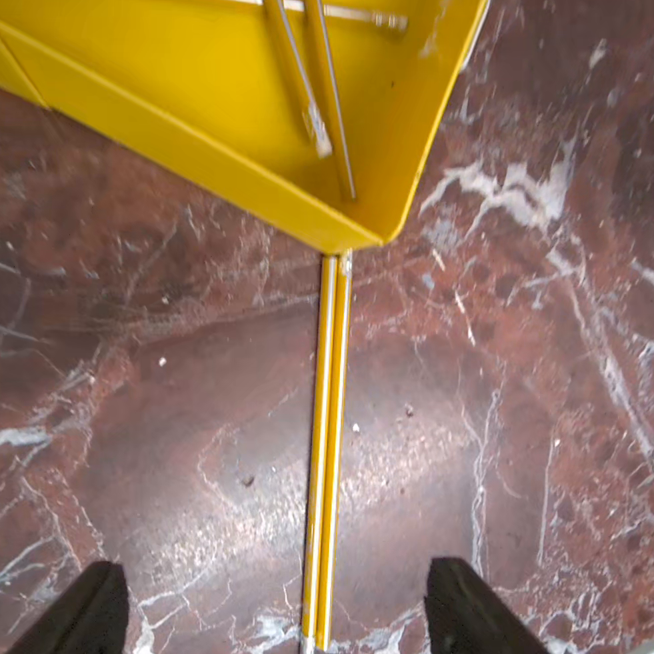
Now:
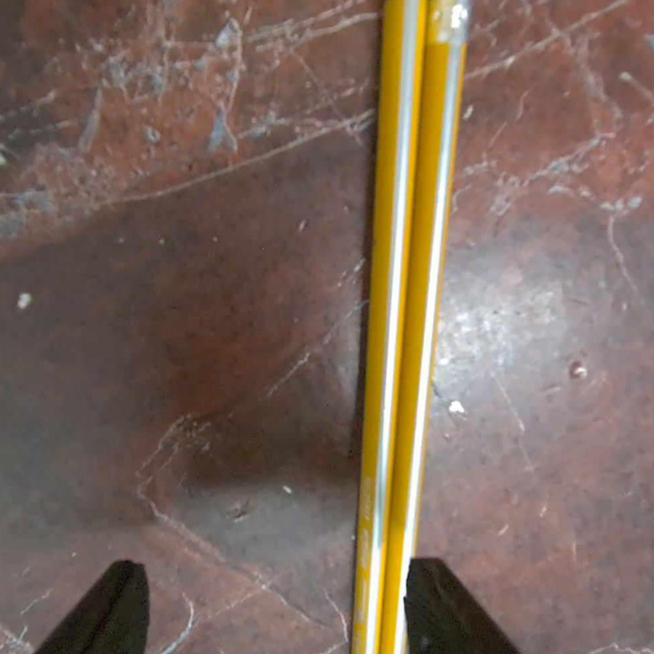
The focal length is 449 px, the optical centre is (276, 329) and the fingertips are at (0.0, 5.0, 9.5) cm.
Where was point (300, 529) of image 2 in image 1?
[278, 495]
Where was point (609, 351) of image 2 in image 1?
[422, 404]
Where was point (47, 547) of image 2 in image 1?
[143, 499]
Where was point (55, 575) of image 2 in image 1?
[143, 518]
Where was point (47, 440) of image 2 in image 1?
[157, 433]
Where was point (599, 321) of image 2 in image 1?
[416, 389]
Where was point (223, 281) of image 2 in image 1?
[252, 359]
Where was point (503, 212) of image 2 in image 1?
[370, 337]
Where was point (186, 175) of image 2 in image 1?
[241, 313]
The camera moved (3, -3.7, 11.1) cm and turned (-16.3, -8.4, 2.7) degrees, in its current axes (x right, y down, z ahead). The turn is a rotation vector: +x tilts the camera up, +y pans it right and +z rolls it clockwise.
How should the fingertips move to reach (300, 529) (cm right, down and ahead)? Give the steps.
Same point in image 1: (278, 495)
Lens distortion: small
Corrected for the turn = (278, 495) rotated by (16.3, 8.4, -2.7) degrees = (347, 360)
Parallax in y = 360 - 529 = -169 px
Pixels from centre = 360 - 329 = 31 px
Depth = (focal length × move down - pixels from centre × move ahead) / parallax = (449 × (-3.7) - 31 × 11.1) / (-169) = (-1661.3 - 344.1) / (-169) = -2005.4 / (-169) = 11.9 cm
Right of the camera ≈ 0.6 cm
Down from the camera ≈ 4.9 cm
From the fingertips = (right, down, depth) - fingertips = (0.6, 4.9, 11.9) - (0.0, 5.0, 9.5) = (0.6, -0.1, 2.4) cm
Would the fingertips close on that exact spot? no
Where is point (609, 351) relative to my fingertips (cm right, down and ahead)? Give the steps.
Same point in image 1: (422, 404)
Lens distortion: small
Corrected for the turn = (422, 404) rotated by (16.3, 8.4, -2.7) degrees = (499, 267)
Parallax in x = 499 - 609 = -110 px
Pixels from centre = 499 - 276 = 223 px
Depth = (focal length × move right - pixels from centre × move ahead) / parallax = (449 × 3 - 223 × 11.1) / (-110) = (1347 - 2475.3) / (-110) = -1128.3 / (-110) = 10.3 cm
Right of the camera = (x - centre x) × depth / focal length = (609 - 276) × 10.3 / 449 = 7.6 cm
Down from the camera = (y - centre y) × depth / focal length = (351 - 329) × 10.3 / 449 = 0.5 cm
From the fingertips = (right, down, depth) - fingertips = (7.6, 0.5, 10.3) - (0.0, 5.0, 9.5) = (7.6, -4.5, 0.8) cm
Would the fingertips close on that exact spot? no
